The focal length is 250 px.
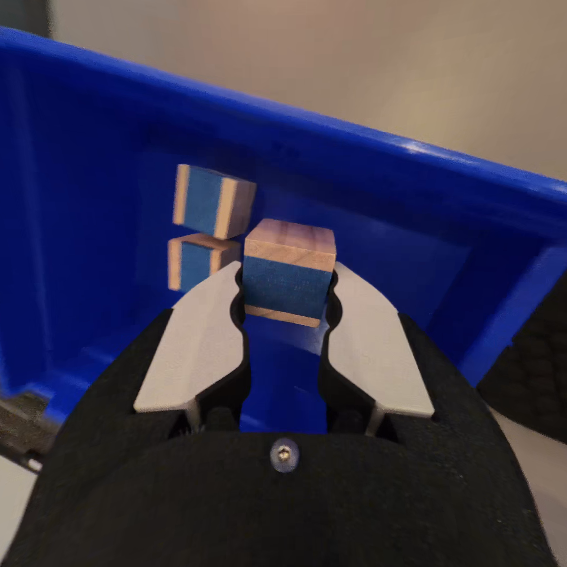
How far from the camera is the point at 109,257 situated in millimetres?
211

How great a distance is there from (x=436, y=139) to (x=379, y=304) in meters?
0.13

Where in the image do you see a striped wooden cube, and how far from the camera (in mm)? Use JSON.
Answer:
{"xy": [287, 272], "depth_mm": 108}

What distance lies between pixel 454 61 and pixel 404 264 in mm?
122

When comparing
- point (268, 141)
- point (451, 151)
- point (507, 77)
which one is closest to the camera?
point (451, 151)

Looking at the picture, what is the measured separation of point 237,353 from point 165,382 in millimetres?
20

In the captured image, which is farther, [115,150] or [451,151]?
[115,150]

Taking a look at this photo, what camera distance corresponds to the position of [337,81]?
0.516ft

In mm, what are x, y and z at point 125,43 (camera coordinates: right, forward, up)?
(-113, 177, 171)

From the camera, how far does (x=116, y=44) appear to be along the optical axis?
0.18 metres

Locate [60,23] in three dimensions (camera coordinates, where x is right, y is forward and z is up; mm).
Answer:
(-164, 183, 191)

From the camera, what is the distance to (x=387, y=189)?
0.14 meters

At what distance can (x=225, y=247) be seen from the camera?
0.18 metres

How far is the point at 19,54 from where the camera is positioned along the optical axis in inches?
4.04

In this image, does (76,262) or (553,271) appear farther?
(76,262)

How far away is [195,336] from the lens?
0.268 feet

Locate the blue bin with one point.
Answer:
[408,182]

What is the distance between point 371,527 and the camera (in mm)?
41

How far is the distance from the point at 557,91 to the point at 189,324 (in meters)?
0.23
